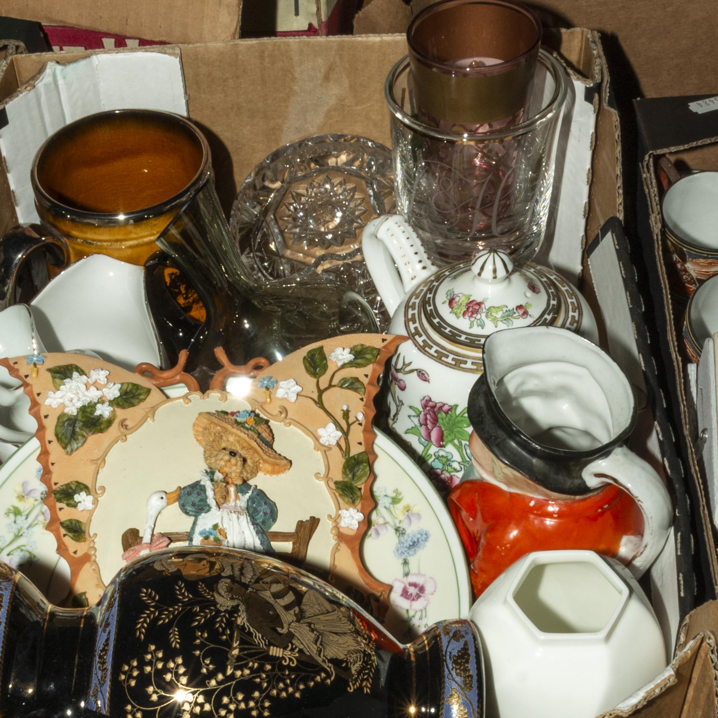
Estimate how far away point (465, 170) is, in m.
0.716
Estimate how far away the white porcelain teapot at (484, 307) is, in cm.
59.7
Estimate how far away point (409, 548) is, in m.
0.582
